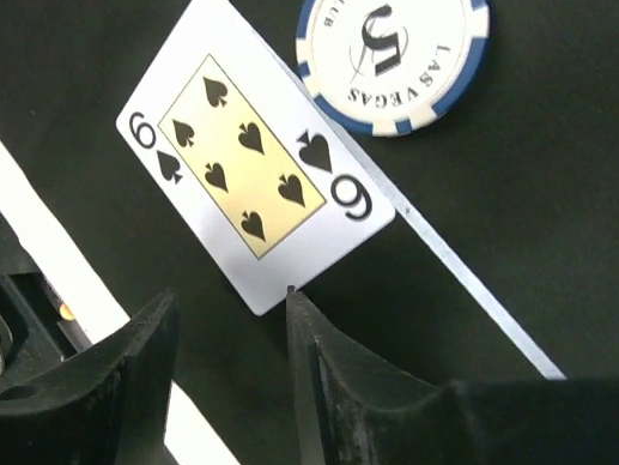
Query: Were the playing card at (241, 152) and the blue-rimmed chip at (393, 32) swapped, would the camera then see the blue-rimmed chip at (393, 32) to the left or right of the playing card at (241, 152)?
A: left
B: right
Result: A
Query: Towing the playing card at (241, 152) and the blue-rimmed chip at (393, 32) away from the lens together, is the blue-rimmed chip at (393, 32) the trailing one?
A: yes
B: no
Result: A
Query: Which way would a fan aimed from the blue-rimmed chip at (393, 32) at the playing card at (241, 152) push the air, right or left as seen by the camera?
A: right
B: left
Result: B
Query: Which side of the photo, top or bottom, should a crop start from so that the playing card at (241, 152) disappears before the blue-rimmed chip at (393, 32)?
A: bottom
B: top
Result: A
